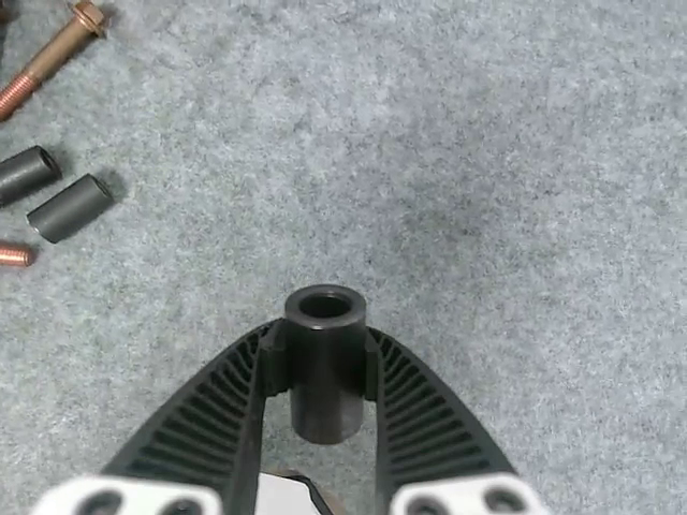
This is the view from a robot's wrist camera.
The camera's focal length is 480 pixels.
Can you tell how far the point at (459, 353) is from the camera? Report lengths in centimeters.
26.7
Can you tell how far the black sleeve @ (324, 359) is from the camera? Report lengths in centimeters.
11.8
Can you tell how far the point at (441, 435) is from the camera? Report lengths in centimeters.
9.0
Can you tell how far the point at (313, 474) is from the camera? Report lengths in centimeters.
24.8
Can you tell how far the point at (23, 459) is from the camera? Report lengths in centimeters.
22.8
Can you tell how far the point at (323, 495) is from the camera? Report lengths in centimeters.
24.8
